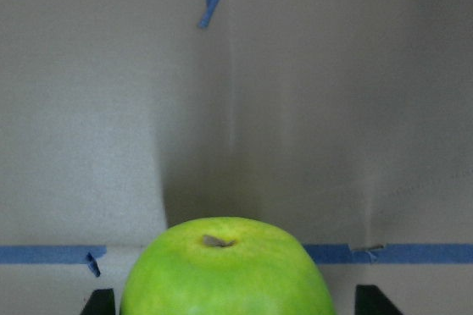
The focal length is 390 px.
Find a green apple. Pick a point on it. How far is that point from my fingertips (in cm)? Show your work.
Where the fingertips would meet: pixel (232, 295), depth ~ 16.0 cm
Green apple: pixel (221, 287), depth ~ 12.1 cm
Forward = object depth - fingertip depth = 12.1 - 16.0 = -3.9 cm
Right of the fingertips ~ -0.6 cm
Down from the fingertips ~ -1.7 cm
Total distance = sqrt(forward**2 + right**2 + down**2) = sqrt((-3.9)**2 + (-0.6)**2 + (-1.7)**2) = 4.3 cm
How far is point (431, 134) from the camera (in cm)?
15.9
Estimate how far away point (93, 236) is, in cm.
18.3
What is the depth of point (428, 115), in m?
0.157
